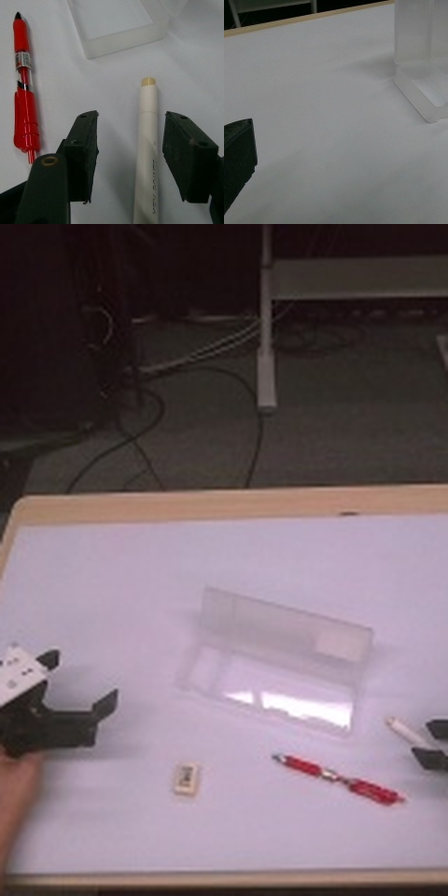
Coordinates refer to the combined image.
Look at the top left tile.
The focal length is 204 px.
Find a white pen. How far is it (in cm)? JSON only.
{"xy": [147, 140], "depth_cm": 12.6}
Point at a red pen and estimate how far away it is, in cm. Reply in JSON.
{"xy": [24, 100], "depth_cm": 14.3}
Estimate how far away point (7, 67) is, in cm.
17.0
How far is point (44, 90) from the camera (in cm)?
15.7
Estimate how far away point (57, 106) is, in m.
0.150
